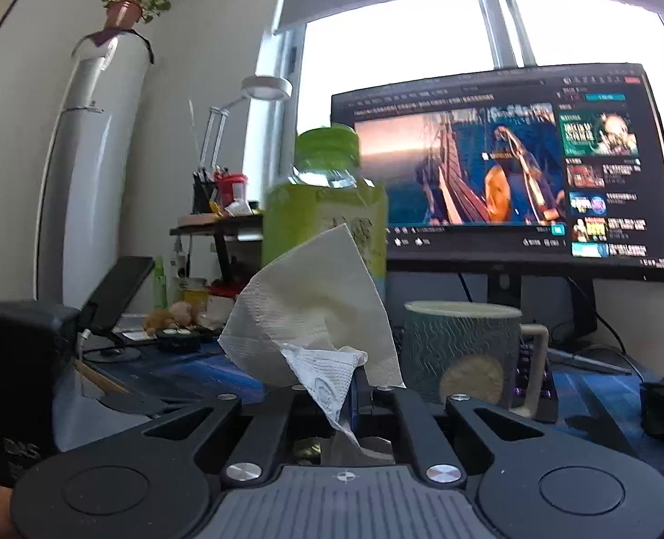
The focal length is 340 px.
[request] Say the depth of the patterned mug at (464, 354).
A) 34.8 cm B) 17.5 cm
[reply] B
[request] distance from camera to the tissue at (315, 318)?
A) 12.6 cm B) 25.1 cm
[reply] A
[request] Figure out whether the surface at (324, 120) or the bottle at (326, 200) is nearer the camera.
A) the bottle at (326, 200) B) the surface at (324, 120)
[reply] A
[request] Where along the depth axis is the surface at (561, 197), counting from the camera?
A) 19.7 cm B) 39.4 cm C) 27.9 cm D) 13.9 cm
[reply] B
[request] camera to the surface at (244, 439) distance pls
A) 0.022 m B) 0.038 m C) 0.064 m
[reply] C
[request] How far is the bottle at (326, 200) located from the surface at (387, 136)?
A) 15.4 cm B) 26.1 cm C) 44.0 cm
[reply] C
